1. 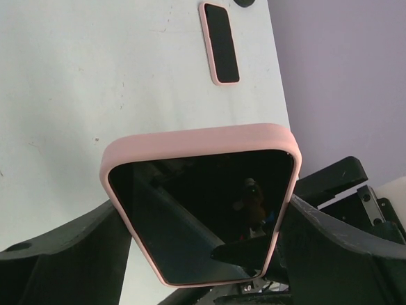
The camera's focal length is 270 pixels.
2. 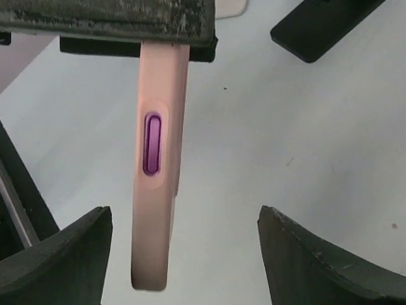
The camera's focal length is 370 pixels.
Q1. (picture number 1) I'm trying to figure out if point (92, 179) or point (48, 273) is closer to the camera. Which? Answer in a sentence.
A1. From the camera's viewpoint, the closer of point (92, 179) and point (48, 273) is point (48, 273).

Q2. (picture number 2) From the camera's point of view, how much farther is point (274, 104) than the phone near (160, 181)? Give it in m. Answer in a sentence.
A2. The depth offset of point (274, 104) relative to the phone near (160, 181) is 0.281 meters.

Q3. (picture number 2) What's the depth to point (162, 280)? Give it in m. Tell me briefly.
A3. The distance between the lens and point (162, 280) is 0.116 meters.

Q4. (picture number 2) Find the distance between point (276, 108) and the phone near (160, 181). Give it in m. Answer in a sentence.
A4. A string stretched from point (276, 108) to the phone near (160, 181) would measure 0.298 meters.

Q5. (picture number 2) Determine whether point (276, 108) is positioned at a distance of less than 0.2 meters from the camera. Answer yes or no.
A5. No.

